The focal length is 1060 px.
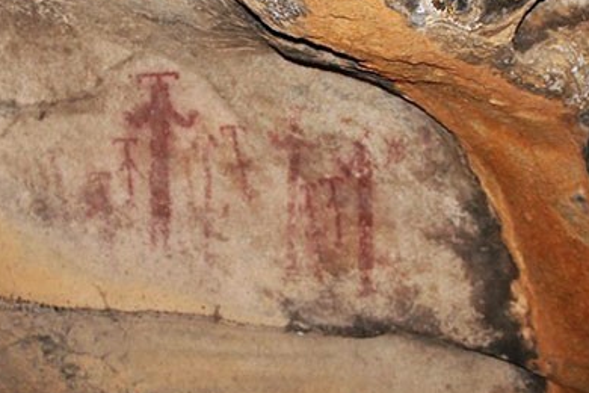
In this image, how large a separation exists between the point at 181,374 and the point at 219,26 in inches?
32.8

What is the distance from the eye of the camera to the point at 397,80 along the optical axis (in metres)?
1.86

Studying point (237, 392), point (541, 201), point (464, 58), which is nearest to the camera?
point (464, 58)

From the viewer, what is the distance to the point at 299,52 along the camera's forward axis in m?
1.78

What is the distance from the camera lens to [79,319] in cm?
246

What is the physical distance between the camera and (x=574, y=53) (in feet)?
5.69

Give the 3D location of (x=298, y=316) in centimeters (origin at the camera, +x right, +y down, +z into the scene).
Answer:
(1, 27, 244)

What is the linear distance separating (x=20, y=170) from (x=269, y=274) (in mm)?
596

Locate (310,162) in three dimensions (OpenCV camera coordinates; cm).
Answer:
(4, -8, 236)

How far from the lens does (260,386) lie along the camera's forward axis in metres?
2.49

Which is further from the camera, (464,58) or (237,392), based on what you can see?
(237,392)

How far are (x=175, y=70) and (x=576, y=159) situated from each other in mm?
873

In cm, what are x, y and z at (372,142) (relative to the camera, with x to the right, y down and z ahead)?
(17, -12, 233)

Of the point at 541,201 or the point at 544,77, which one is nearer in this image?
the point at 544,77

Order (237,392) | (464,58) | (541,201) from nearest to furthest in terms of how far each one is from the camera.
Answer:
(464,58) < (541,201) < (237,392)

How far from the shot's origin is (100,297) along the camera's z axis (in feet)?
7.76

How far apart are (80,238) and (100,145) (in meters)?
0.21

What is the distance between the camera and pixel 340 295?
7.93 feet

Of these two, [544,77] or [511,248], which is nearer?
[544,77]

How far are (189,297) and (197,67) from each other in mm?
517

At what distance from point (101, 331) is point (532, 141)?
112 cm

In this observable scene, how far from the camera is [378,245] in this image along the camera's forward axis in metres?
2.38

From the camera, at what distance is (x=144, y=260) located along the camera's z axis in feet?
7.75
